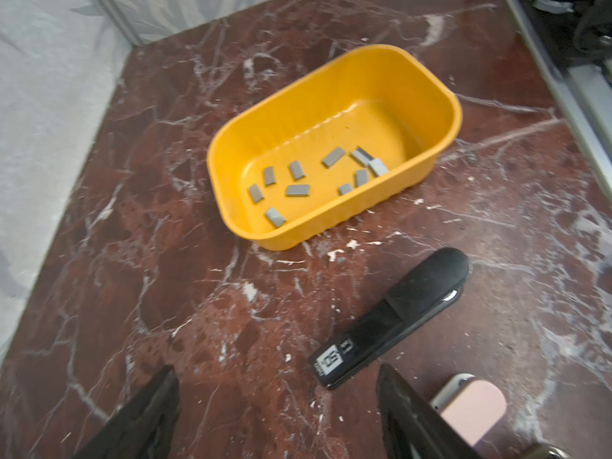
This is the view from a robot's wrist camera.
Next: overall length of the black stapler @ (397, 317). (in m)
0.143m.
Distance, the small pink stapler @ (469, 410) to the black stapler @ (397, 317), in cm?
6.8cm.
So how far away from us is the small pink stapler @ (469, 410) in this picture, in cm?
17.5cm.
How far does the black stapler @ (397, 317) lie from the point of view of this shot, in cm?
19.7cm.
